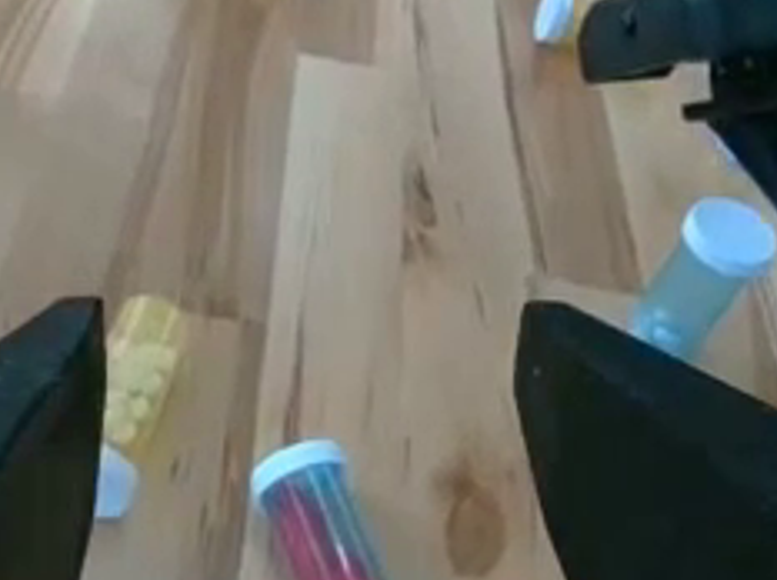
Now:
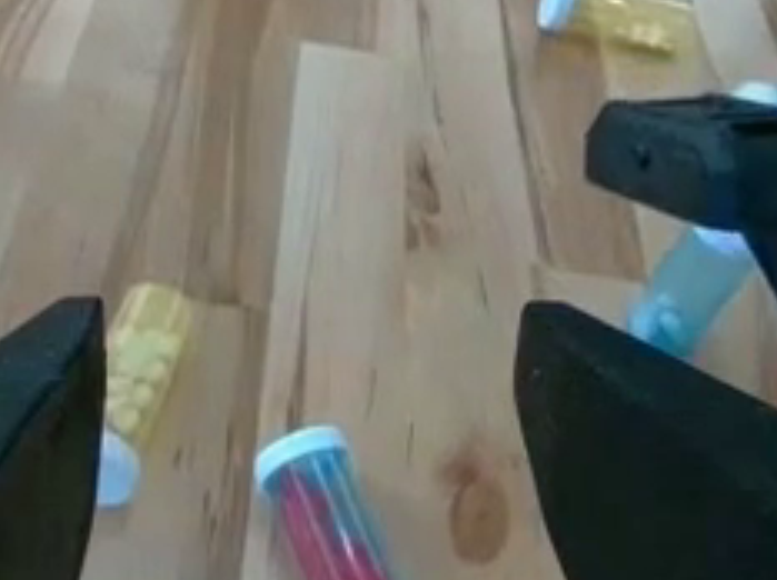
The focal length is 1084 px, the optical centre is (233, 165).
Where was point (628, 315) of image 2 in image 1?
[626, 323]
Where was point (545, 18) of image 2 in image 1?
[541, 31]
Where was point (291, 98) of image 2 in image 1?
[289, 111]
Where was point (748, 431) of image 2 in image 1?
on the gripper
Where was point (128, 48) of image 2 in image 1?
[126, 60]
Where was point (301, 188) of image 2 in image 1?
[298, 200]
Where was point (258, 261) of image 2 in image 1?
[255, 274]
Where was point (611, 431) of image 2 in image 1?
on the gripper
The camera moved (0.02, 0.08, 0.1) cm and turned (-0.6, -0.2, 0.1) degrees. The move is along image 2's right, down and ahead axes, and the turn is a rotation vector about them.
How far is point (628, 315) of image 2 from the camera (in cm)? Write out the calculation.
In image 1: (626, 323)
Lens distortion: small
With the camera's turn undone = (626, 323) rotated by (0.6, 0.2, -0.1) degrees = (630, 311)
Shift in y = 311 − 315 = -4 px, too small to triangulate
Depth by eye ≈ 36.4 cm
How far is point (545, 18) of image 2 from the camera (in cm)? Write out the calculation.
In image 1: (541, 31)
Lens distortion: small
With the camera's turn undone = (541, 31) rotated by (0.6, 0.2, -0.1) degrees = (545, 19)
Shift in y = 19 − 18 = 1 px, too small to triangulate
Depth by eye ≈ 47.0 cm
